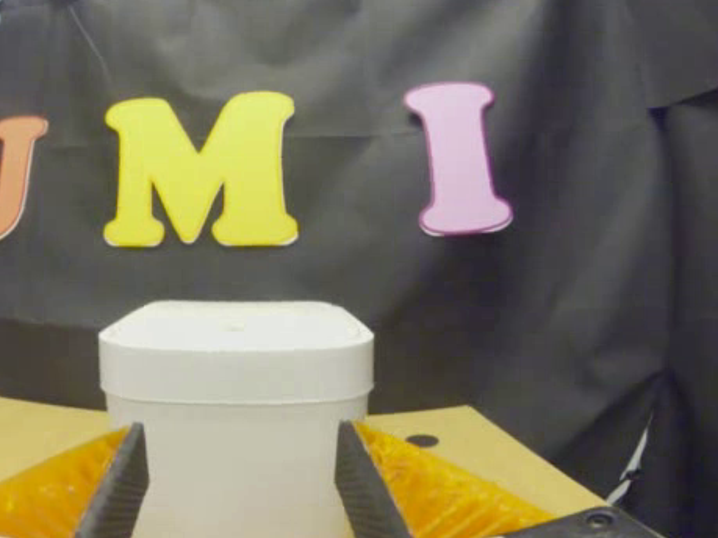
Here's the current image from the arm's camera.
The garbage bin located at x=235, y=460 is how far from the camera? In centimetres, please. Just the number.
33.7
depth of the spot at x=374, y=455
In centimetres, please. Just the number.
13.0
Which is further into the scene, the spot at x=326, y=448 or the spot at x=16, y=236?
spot at x=16, y=236
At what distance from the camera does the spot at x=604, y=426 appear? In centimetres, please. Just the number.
86.1
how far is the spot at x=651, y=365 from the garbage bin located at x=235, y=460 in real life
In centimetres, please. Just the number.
85.1
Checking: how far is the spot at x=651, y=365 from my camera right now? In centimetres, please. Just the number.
85.0
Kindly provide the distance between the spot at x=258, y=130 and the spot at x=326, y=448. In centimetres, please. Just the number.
65.0
